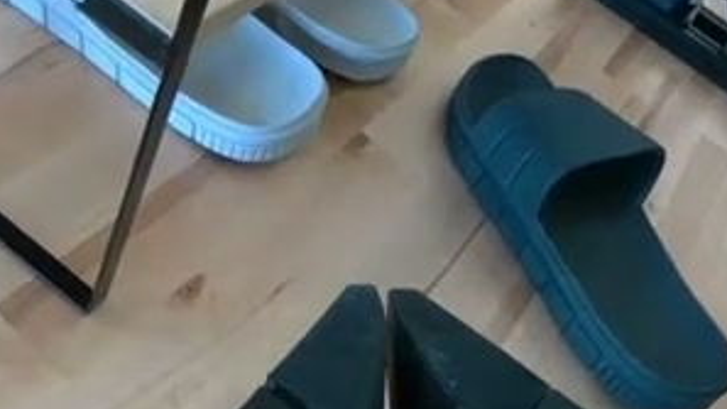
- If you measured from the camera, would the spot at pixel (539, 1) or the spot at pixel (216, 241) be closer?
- The spot at pixel (216, 241)
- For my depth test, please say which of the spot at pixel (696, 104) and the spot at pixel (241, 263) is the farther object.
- The spot at pixel (696, 104)
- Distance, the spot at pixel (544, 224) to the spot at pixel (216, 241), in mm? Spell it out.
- One hundred seventy-five millimetres
